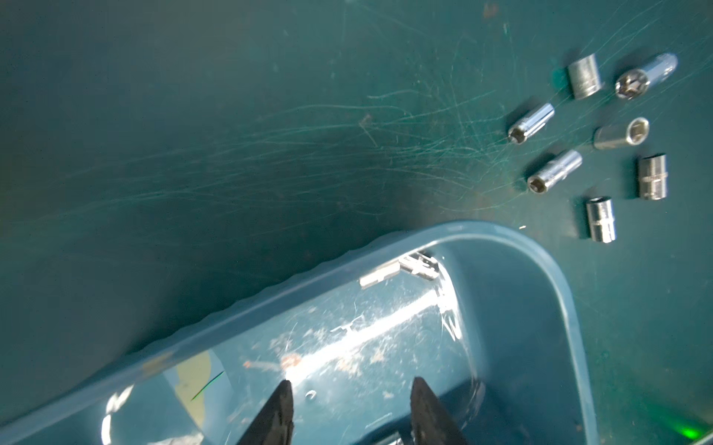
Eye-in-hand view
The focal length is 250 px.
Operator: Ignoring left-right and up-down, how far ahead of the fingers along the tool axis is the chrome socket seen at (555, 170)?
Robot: 8.3 cm
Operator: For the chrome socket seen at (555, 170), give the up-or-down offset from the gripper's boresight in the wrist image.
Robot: up by 5.3 cm
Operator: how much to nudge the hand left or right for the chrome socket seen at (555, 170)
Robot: right by 11.9 cm
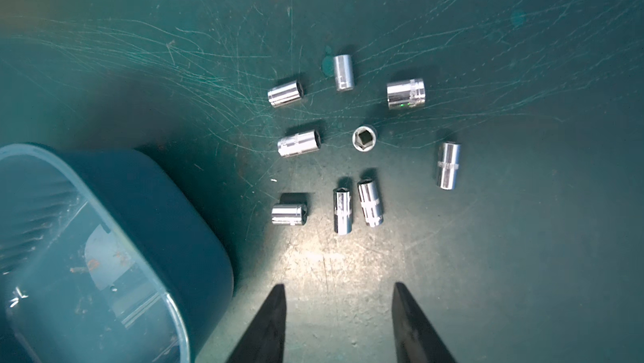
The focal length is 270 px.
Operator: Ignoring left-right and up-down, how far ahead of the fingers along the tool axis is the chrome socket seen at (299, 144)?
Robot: 9.6 cm
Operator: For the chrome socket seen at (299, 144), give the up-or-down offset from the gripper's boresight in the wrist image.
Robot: up by 1.7 cm
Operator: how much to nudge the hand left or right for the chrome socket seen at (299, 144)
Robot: left by 2.6 cm
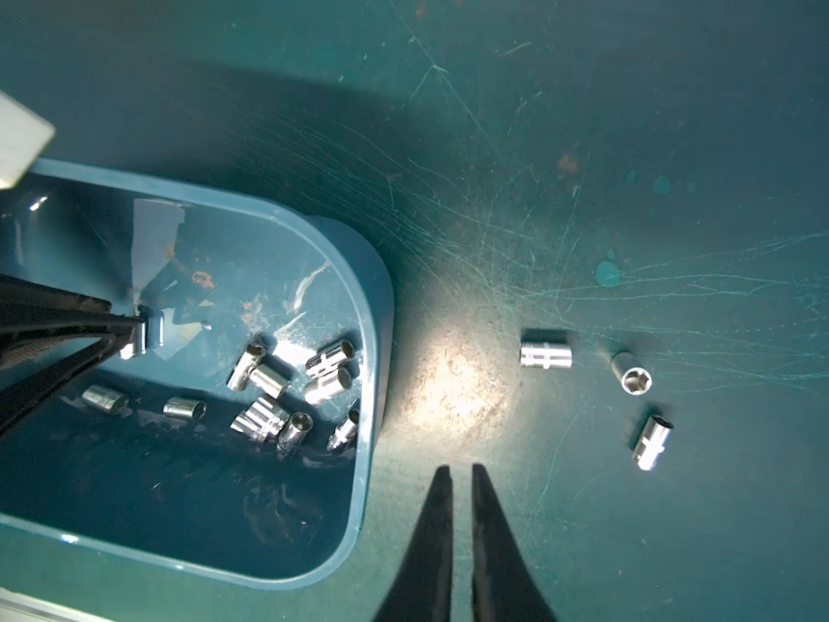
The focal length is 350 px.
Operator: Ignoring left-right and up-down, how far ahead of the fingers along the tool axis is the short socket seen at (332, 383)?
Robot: 9.1 cm
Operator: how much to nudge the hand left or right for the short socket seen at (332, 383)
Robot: left by 7.2 cm
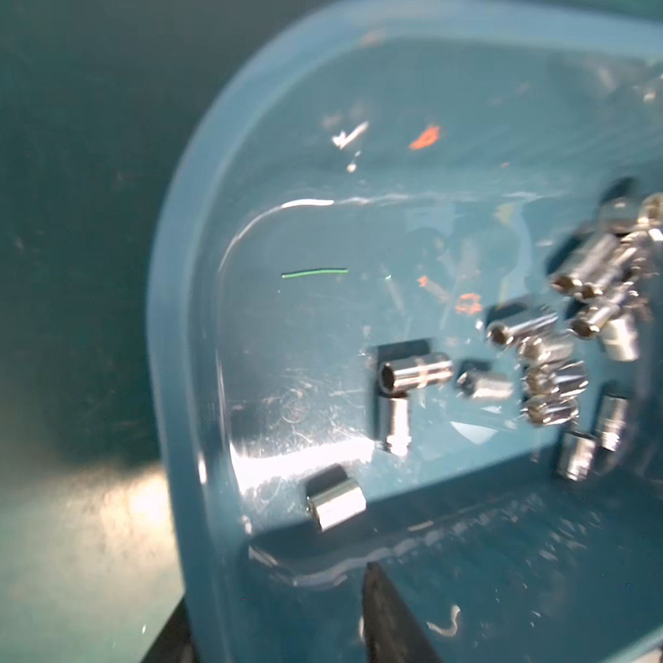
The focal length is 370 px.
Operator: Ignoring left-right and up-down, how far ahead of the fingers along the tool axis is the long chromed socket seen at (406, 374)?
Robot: 5.9 cm
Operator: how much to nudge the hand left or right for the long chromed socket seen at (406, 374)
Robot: right by 4.3 cm
